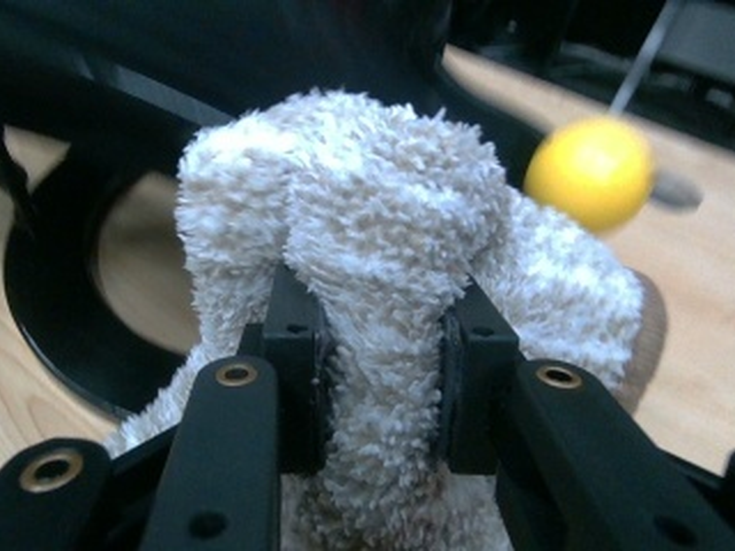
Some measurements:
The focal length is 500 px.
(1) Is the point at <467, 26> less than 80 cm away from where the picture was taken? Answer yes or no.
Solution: no
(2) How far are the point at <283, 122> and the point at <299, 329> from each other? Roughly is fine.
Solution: ~6 cm
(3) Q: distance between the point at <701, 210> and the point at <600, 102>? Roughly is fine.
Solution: ~152 cm
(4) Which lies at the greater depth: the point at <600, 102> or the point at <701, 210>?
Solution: the point at <600, 102>
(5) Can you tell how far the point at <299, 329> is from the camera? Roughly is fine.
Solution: ~8 cm
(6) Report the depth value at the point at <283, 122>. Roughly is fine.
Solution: ~11 cm
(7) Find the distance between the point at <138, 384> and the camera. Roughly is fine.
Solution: ~22 cm
